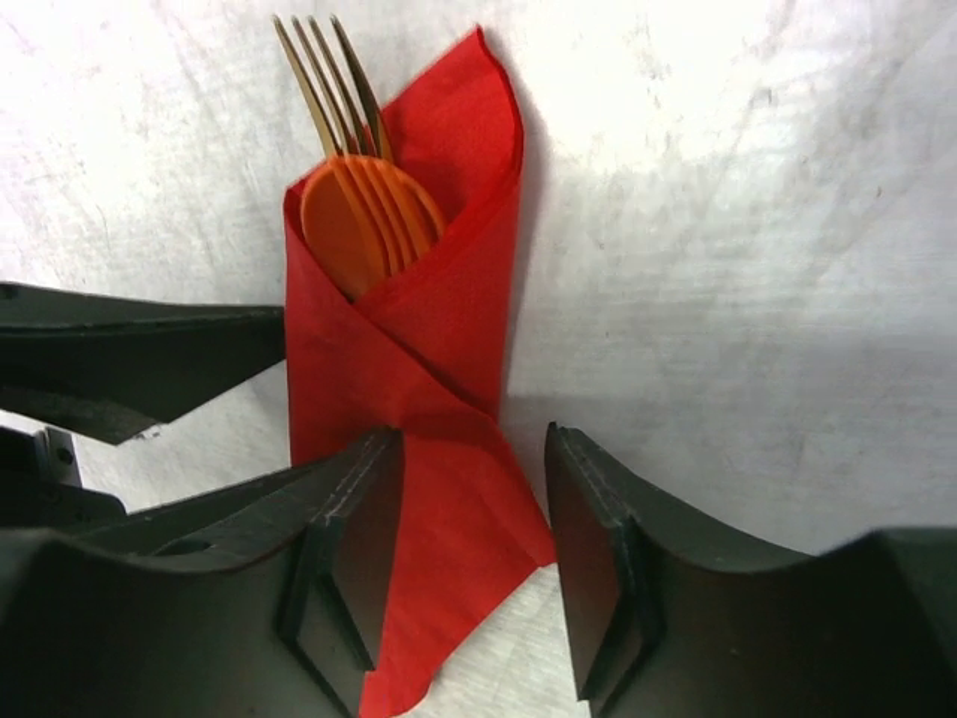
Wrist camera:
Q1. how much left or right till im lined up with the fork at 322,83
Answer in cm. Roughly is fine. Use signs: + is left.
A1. 4

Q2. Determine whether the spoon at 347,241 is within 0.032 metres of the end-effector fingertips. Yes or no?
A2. No

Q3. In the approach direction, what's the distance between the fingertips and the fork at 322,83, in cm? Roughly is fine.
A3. 7

